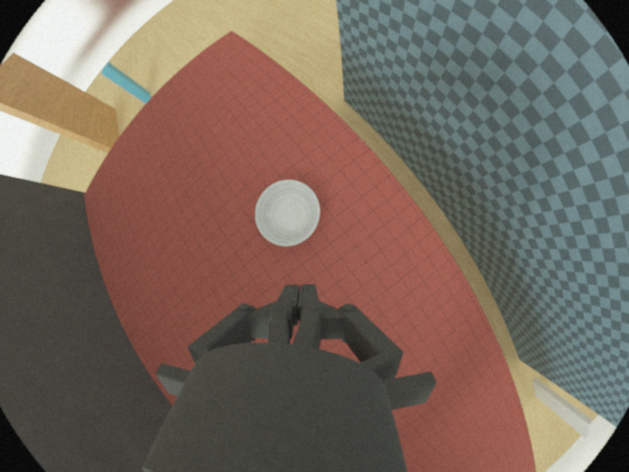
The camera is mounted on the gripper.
[INFO] the bowl near (287, 212) distance to camera: 31.9 centimetres
[INFO] deeper of the spot at pixel (118, 163) and the spot at pixel (173, 59): the spot at pixel (173, 59)
[INFO] nearer to lens (the spot at pixel (95, 253) / the spot at pixel (323, 388)): the spot at pixel (323, 388)
[INFO] the bowl near (287, 212) / the spot at pixel (124, 357) distance: 51.0 centimetres
